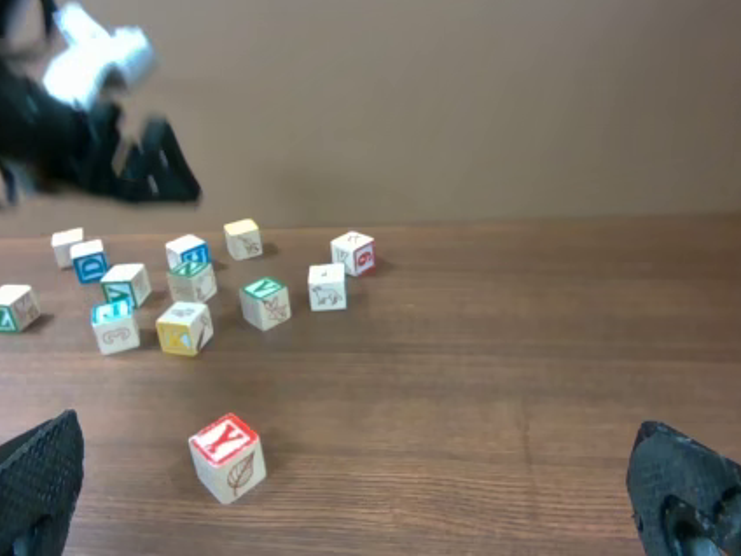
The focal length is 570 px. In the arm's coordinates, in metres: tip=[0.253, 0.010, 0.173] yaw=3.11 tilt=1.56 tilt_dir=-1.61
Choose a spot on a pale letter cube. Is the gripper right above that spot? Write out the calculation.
Pale letter cube: at (228, 457)
Going straight down, the gripper lands: below the image
Gap right in the image ≈ -0.080 m
Gap up in the image ≈ 0.155 m
Image right, in the arm's axes = (cos(yaw), sin(yaw)) = (cos(3.11), sin(3.11)) = (-1.000, 0.032)
Image up, in the arm's axes = (-sin(yaw), cos(yaw)) = (-0.032, -1.000)
Move = gap right × image right + gap up × image up = -0.080 × (-1.000, 0.032) + 0.155 × (-0.032, -1.000) = (0.075, -0.158) m
New position = tip + move = (0.253, 0.010) + (0.075, -0.158) = (0.328, -0.148) m
Length of the move = √(0.075² + (-0.158)²) = 0.175 m
Lined up (within 0.02 m)? 0.175 ≥ 0.02, so no
